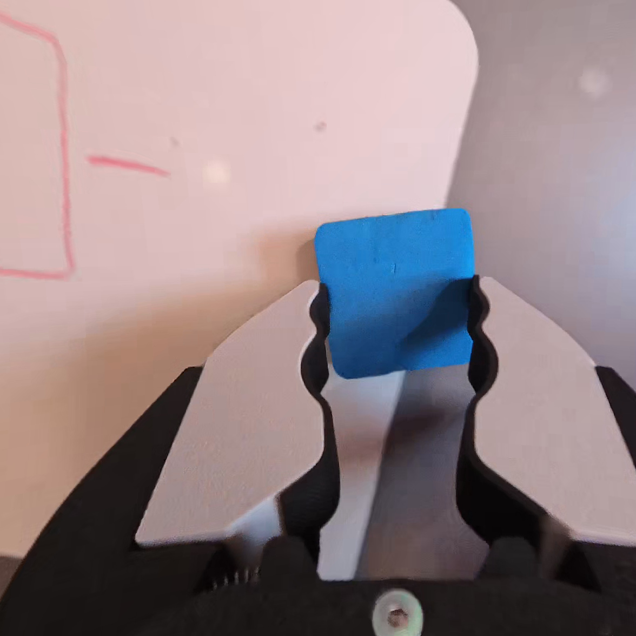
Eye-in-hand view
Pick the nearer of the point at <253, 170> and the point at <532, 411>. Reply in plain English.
The nearer one is the point at <532, 411>.
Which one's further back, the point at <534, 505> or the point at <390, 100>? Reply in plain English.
The point at <390, 100> lies farther out.
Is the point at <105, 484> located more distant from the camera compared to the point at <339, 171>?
nope
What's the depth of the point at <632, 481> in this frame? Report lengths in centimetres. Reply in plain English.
It's roughly 6.1 cm from the lens.
